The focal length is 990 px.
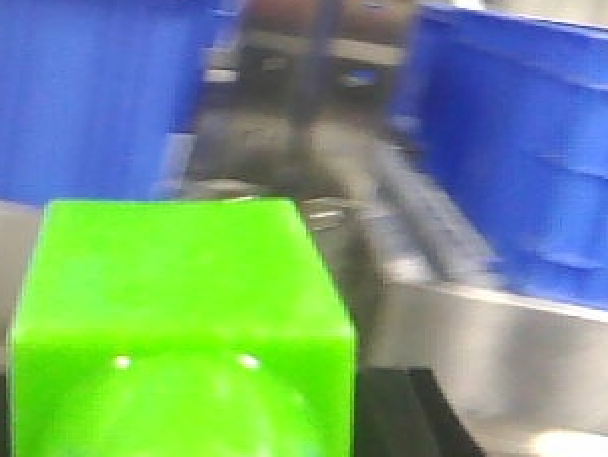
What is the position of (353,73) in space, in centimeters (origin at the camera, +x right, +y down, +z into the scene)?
(3.2, -10.1, 65.7)

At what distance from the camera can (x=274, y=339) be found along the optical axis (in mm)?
95

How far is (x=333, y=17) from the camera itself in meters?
0.64

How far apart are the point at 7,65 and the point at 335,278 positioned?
23.6cm

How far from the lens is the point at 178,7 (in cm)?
52.0

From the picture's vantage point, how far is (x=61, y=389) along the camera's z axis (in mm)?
93

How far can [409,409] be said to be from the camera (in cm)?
10.9

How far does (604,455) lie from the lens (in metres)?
0.58

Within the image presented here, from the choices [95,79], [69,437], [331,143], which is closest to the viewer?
[69,437]

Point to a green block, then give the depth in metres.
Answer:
(182,300), 0.098 metres

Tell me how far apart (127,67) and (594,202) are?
10.90 inches

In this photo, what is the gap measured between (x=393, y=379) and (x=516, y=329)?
475mm

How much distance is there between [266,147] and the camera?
2.205ft

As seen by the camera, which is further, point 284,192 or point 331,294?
point 284,192

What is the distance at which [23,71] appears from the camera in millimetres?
516

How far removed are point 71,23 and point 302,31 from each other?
18.2 cm

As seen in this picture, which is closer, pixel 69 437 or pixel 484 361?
pixel 69 437

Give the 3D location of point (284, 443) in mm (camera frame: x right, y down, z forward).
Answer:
(-2, 19, 90)
